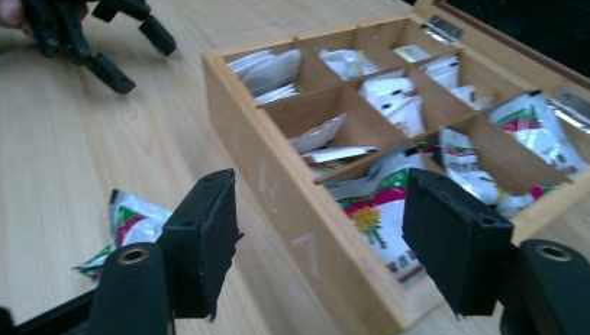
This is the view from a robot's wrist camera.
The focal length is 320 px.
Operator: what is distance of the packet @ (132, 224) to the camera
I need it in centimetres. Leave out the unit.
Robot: 21.1
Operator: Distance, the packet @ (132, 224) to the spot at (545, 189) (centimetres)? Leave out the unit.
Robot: 26.0
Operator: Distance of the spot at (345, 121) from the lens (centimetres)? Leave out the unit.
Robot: 24.0
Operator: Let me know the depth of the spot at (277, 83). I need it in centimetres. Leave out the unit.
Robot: 26.7
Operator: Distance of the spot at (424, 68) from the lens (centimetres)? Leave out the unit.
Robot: 26.8
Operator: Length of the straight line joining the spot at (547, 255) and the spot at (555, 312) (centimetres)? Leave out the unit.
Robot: 1.7
